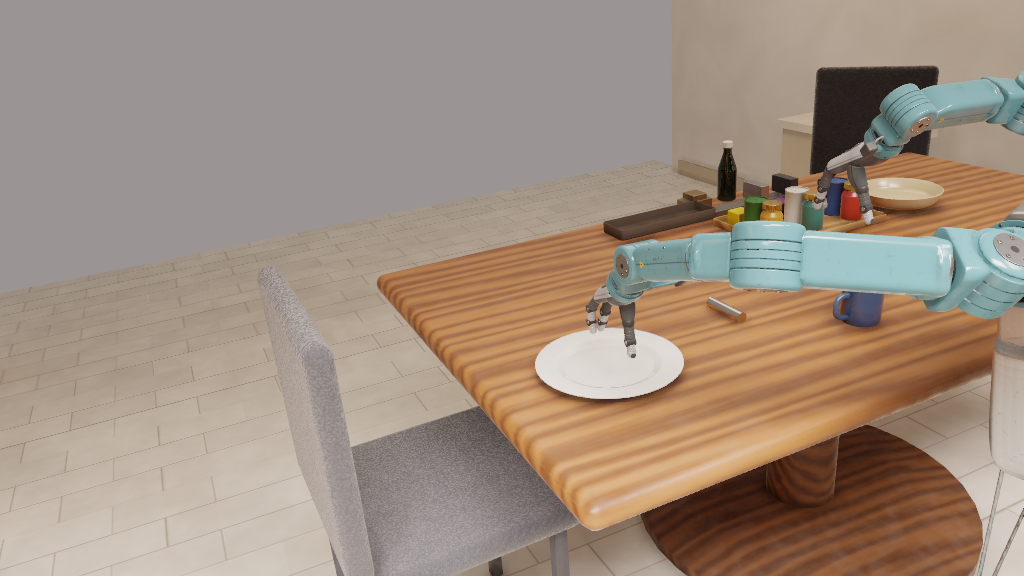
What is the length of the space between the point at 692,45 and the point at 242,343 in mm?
3383

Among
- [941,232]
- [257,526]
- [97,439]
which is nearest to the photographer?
[941,232]

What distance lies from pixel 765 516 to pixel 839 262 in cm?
131.1

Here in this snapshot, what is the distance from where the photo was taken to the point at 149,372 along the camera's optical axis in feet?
10.858

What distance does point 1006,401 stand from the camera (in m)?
1.114

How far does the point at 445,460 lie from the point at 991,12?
10.059 ft

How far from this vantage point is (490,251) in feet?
7.031

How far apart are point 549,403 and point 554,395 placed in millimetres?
28

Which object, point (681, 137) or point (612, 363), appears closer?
point (612, 363)

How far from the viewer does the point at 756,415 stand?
4.266 feet

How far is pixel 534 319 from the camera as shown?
1716 mm

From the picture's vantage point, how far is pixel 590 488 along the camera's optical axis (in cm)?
115.8

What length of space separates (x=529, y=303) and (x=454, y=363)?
29.7 cm

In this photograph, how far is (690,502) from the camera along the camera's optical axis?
2.183 metres

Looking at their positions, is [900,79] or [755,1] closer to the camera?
[900,79]

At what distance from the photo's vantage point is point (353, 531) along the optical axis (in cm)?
131.4

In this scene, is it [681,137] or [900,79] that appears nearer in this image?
[900,79]

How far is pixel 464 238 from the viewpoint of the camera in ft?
15.079

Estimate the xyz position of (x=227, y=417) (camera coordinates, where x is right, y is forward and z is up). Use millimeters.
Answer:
(-1058, 2913, -481)

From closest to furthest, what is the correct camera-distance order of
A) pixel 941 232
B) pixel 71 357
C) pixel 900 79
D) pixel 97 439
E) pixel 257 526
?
1. pixel 941 232
2. pixel 257 526
3. pixel 97 439
4. pixel 900 79
5. pixel 71 357

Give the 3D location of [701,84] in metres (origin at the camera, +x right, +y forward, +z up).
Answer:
(1.231, 5.089, 1.322)

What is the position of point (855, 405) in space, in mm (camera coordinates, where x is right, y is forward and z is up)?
(574, 1308, -196)

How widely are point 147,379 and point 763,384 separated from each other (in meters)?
2.711
